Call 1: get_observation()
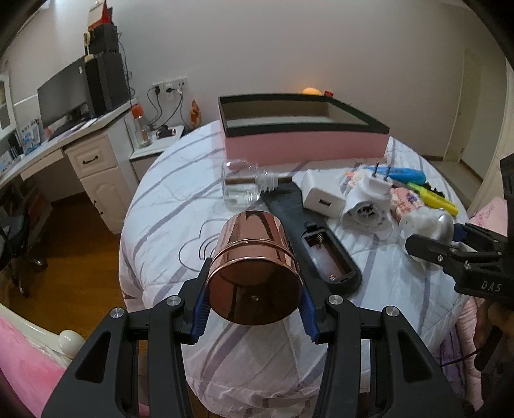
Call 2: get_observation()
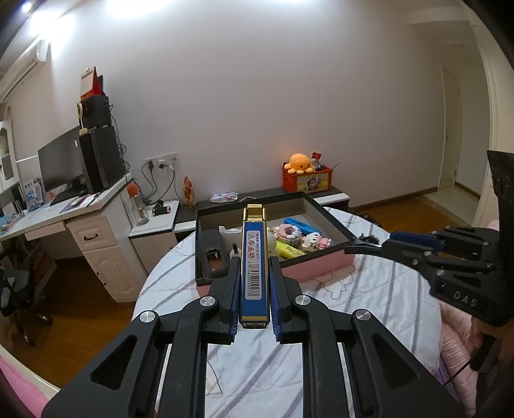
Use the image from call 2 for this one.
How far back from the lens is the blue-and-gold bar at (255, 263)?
0.108 meters
